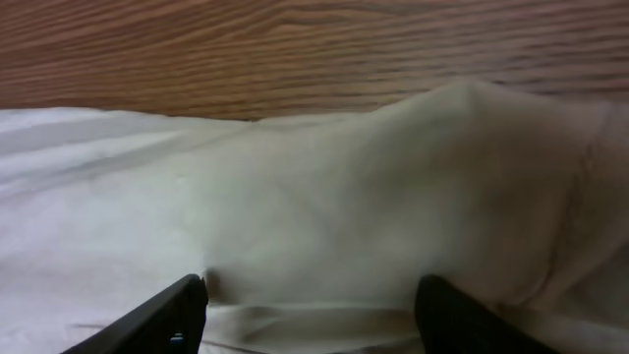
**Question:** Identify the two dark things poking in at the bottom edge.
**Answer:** The gripper's fingertips

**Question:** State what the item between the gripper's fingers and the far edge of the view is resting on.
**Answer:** The pale fabric is lying on a wood-grain surface.

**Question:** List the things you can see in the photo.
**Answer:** A pale piece of cloth, a brown wood-grain surface and two dark gripper fingertips are in view.

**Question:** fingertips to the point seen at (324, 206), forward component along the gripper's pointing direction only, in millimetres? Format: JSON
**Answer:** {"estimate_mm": 23}

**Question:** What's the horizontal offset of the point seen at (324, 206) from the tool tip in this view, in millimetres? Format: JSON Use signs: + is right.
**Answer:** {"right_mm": 5}

